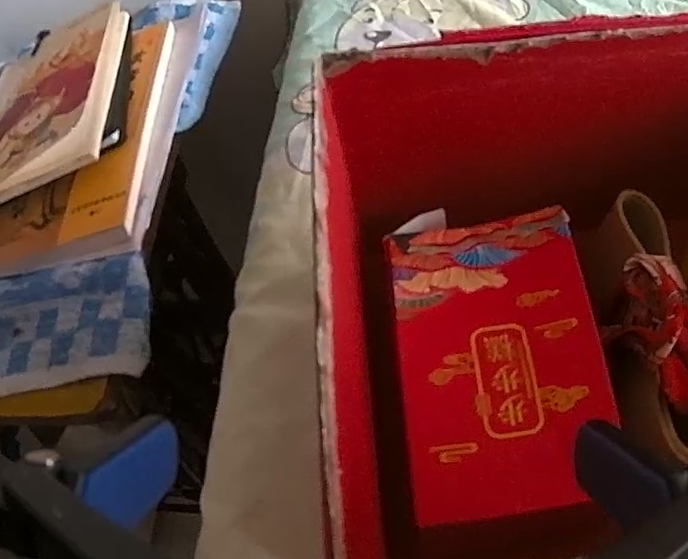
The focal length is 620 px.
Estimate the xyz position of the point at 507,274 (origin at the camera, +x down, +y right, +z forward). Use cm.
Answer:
(-0.2, 6.9, 25.6)

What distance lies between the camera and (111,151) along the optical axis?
42.4cm

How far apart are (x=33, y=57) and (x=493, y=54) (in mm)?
455

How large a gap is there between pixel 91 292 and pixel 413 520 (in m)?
0.258

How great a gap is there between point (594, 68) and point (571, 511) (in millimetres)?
175

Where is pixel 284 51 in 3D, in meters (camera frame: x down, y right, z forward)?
(-0.256, -0.069, 0.663)

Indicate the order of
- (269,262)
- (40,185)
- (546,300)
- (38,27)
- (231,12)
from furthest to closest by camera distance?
(38,27)
(231,12)
(40,185)
(269,262)
(546,300)

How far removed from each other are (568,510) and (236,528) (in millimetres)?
150

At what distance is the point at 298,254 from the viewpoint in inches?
13.75

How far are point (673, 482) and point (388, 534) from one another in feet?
0.499

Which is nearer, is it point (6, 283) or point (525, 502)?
point (525, 502)

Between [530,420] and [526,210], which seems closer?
[530,420]

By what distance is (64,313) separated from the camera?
37.0 centimetres

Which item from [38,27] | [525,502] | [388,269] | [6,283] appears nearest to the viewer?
[525,502]

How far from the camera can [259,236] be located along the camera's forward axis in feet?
1.198

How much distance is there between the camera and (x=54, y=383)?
34.6 cm

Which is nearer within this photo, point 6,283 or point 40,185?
point 6,283

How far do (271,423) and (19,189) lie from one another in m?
0.263

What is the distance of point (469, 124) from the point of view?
0.255m

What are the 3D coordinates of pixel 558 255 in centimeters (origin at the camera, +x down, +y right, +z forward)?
(-1.0, 9.1, 25.2)

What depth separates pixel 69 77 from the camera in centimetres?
43.8

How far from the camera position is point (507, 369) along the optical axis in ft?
0.767

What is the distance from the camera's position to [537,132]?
0.258 metres
